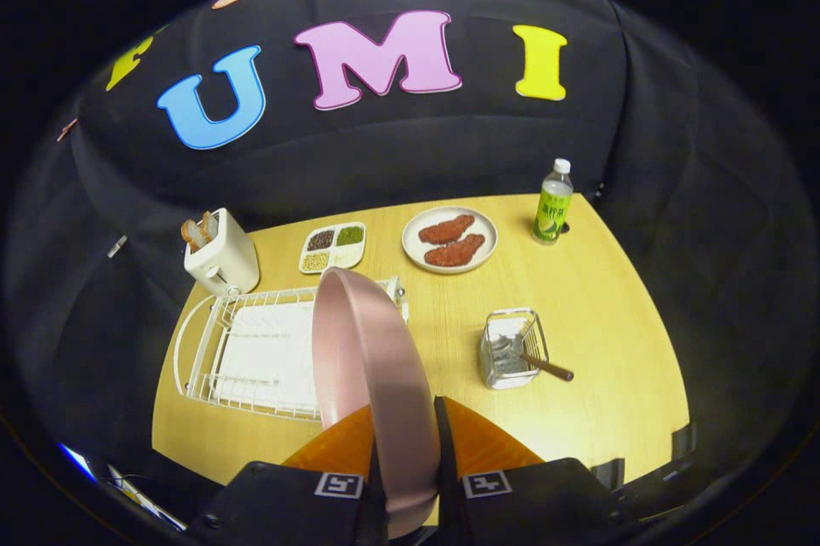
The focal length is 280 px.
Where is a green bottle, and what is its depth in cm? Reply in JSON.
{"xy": [556, 195], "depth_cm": 44.5}
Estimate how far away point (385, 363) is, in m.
0.098
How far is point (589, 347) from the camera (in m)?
0.400
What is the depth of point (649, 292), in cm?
75.9
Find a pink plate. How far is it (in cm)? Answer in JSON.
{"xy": [364, 326], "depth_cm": 10.5}
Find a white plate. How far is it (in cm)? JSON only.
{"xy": [441, 214], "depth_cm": 63.4}
